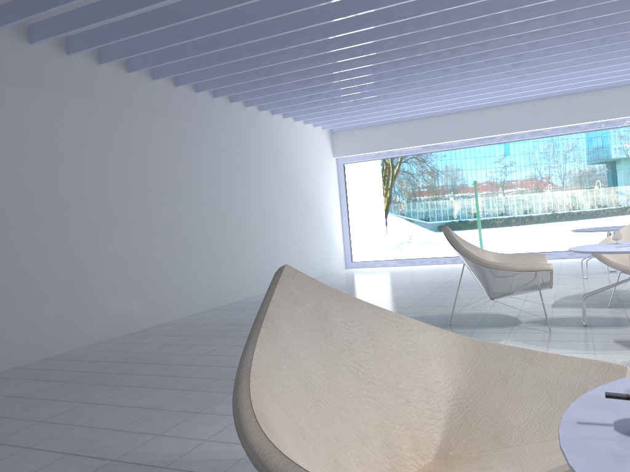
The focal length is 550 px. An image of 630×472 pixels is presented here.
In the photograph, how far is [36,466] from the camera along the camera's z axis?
7.06ft

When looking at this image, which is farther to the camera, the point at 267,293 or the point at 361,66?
the point at 361,66

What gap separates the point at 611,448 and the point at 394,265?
883 centimetres

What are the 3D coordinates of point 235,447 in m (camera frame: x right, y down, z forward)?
(-0.32, 0.84, 2.17)

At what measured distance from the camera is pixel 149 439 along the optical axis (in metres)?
2.33

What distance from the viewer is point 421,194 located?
427 inches

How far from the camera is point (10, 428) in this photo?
2636 mm

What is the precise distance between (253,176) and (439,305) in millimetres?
3205

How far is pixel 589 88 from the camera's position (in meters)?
7.91

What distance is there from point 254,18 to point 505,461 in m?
3.81

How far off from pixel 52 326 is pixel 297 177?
472 cm

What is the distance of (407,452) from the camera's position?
1.32 metres

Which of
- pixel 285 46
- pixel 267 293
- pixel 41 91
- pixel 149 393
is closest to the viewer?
pixel 267 293

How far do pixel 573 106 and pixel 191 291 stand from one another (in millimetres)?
6112

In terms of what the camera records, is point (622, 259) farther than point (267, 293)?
Yes

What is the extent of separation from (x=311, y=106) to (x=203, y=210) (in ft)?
7.65

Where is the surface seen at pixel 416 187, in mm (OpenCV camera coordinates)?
(2021, -977, 10896)

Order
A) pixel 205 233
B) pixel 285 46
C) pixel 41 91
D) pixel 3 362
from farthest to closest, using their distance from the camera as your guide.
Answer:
pixel 205 233 → pixel 285 46 → pixel 41 91 → pixel 3 362

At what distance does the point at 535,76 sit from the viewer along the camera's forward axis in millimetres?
6920

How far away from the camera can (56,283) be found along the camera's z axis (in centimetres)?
435

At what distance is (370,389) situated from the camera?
1370mm

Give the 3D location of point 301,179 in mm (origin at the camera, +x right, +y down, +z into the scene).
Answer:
(-215, -874, 8468)
